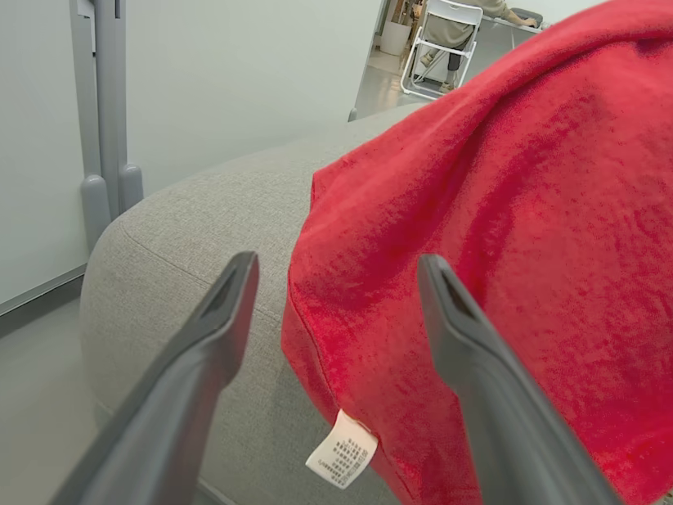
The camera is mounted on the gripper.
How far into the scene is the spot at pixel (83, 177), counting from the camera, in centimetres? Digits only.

58.9

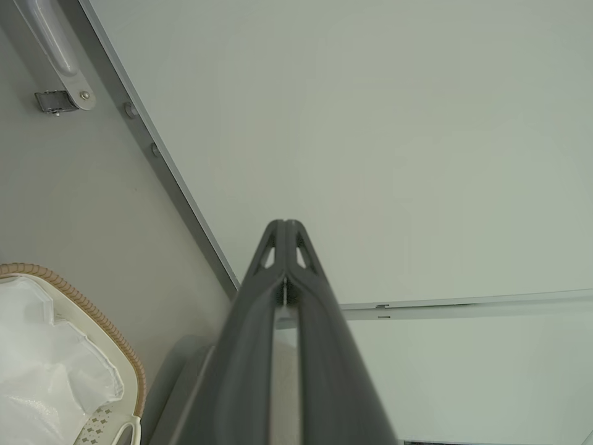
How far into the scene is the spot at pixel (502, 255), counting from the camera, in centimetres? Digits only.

67.7

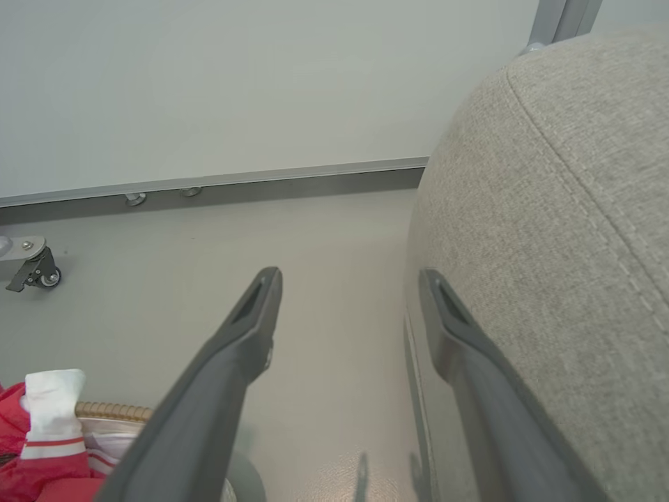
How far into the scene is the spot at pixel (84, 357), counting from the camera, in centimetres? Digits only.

46.1

